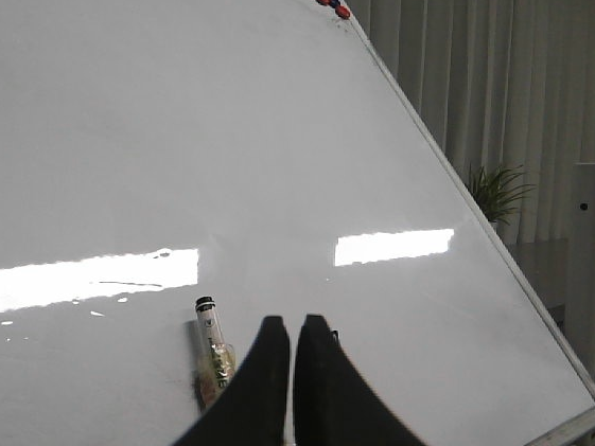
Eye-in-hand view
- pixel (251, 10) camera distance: 735 mm.
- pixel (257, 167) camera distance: 546 mm.
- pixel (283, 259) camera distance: 492 mm.
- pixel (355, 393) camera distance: 84 mm.
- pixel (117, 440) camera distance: 331 mm.
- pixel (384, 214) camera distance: 623 mm.
